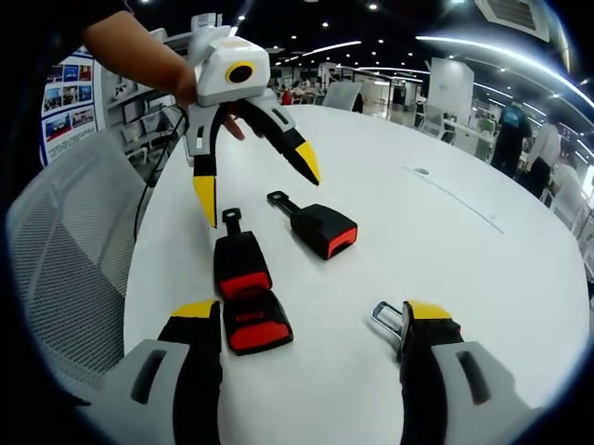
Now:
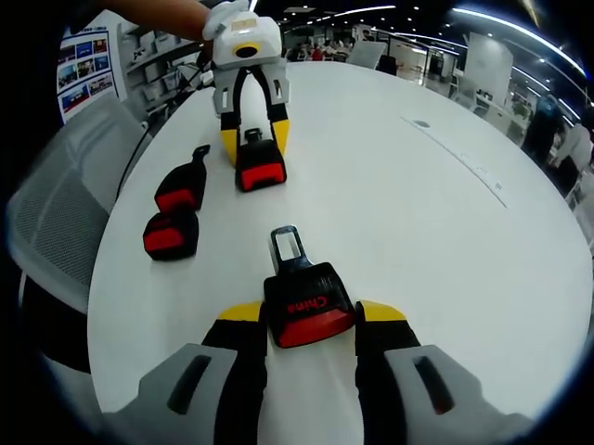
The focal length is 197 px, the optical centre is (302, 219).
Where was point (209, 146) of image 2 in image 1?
[238, 211]
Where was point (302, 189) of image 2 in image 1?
[365, 257]
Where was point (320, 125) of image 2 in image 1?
[344, 184]
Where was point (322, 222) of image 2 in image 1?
[396, 285]
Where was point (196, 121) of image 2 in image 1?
hidden
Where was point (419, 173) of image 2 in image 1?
[440, 224]
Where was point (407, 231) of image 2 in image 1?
[451, 276]
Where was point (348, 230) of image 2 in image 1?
[416, 287]
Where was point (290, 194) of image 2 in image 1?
[358, 263]
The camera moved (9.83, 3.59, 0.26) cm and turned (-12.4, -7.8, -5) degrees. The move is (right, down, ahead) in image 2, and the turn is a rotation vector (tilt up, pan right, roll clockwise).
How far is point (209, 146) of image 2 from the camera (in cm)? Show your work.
Same point in image 1: (238, 211)
Lens distortion: too large to triangulate
Depth by eye ≈ 28.1 cm
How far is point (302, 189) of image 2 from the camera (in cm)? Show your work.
Same point in image 1: (365, 257)
Lens distortion: small
Corrected for the turn = (365, 257) rotated by (12.4, 7.8, 5) degrees = (393, 221)
Disparity in x = 393 - 302 = 91 px
Pixels from centre = 393 - 302 = 91 px
Depth = (focal length × move right - pixels from centre × move ahead) / disparity = (197 × 9.83 - 91 × 0.26) / 91 = (1936.51 - 23.66) / 91 = 1912.85 / 91 = 21.0 cm
